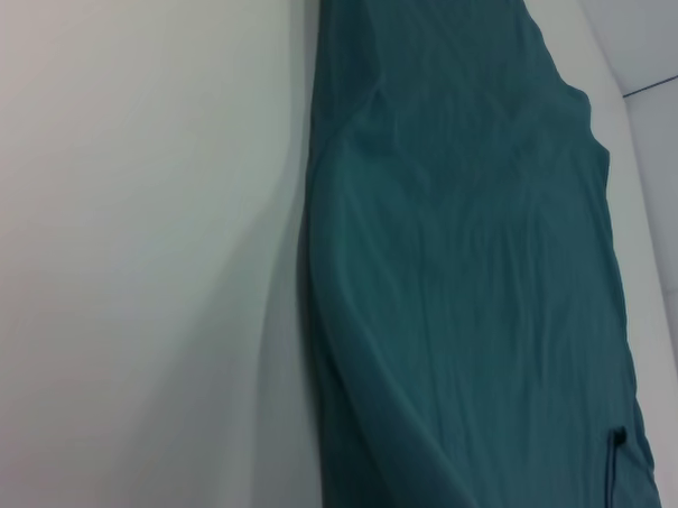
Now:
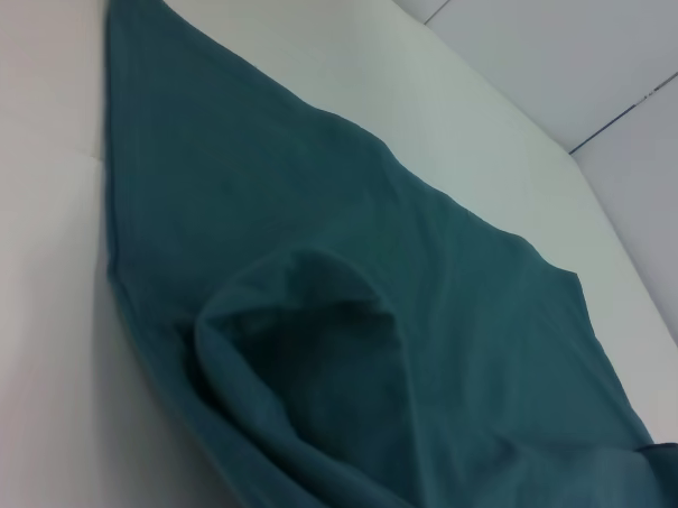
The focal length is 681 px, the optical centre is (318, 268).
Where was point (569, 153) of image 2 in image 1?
[623, 96]
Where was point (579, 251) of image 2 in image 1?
[613, 176]
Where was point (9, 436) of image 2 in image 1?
[281, 62]
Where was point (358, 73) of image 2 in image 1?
out of view
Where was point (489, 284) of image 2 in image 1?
[553, 156]
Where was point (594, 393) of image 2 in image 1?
[603, 277]
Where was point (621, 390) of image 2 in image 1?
[621, 287]
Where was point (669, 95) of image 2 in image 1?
out of view
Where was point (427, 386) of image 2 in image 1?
[504, 198]
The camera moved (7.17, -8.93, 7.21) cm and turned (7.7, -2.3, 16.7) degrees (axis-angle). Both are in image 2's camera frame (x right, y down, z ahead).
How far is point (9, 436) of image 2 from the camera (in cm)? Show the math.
Same point in image 1: (281, 62)
Lens distortion: small
Without the rotation = (281, 62) rotated by (-7.7, 2.3, -16.7) degrees = (266, 172)
Shift in y = 172 - 436 = -264 px
Pixels from centre = 172 - 268 = -96 px
Depth = (focal length * move down - pixels from centre * move ahead) / shift = (681 * (-8.93) - (-96) * 7.21) / (-264) = (-6081.33 - (-692.16)) / (-264) = -5389.17 / (-264) = 20.4 cm
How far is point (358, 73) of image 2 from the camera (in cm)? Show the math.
Same point in image 1: out of view, so can't triangulate
Depth by eye: about 61.4 cm
